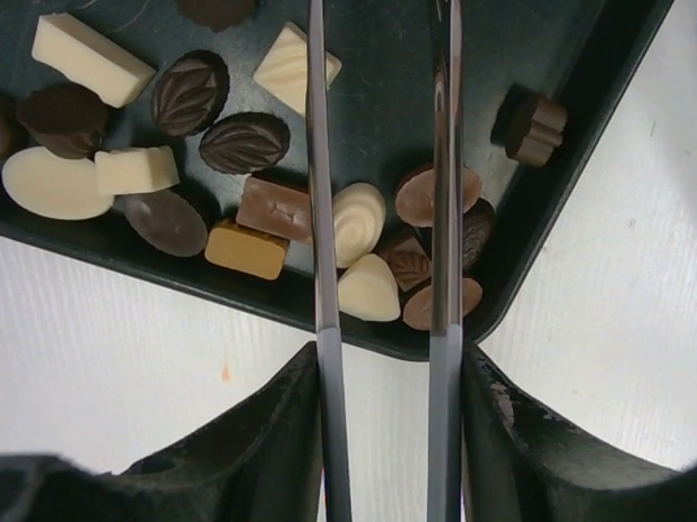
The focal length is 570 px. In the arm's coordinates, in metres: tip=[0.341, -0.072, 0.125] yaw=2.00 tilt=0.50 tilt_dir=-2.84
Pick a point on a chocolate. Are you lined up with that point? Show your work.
Chocolate: pixel (192, 85)
Spot straight below the gripper: (378, 236)
Gap right in the image ≈ -0.068 m
Gap up in the image ≈ 0.063 m
Image right, in the arm's axes = (cos(yaw), sin(yaw)) = (cos(2.00), sin(2.00)) = (-0.416, 0.909)
Image up, in the arm's axes = (-sin(yaw), cos(yaw)) = (-0.909, -0.416)
Move = gap right × image right + gap up × image up = -0.068 × (-0.416, 0.909) + 0.063 × (-0.909, -0.416) = (-0.029, -0.088) m
Goal = tip + move = (0.341, -0.072) + (-0.029, -0.088) = (0.312, -0.160) m
Length of the move = √((-0.029)² + (-0.088)²) = 0.093 m
Lined up (within 0.02 m)? 0.093 ≥ 0.02, so no
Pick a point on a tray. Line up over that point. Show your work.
Tray: pixel (561, 26)
Spot straight below the gripper: (378, 236)
Gap right in the image ≈ 0.075 m
Gap up in the image ≈ 0.082 m
Image right, in the arm's axes = (cos(yaw), sin(yaw)) = (cos(2.00), sin(2.00)) = (-0.416, 0.909)
Image up, in the arm's axes = (-sin(yaw), cos(yaw)) = (-0.909, -0.416)
Move = gap right × image right + gap up × image up = 0.075 × (-0.416, 0.909) + 0.082 × (-0.909, -0.416) = (-0.106, 0.034) m
Goal = tip + move = (0.341, -0.072) + (-0.106, 0.034) = (0.235, -0.038) m
Length of the move = √((-0.106)² + 0.034²) = 0.111 m
Lined up already (within 0.02 m)? 0.111 ≥ 0.02, so no
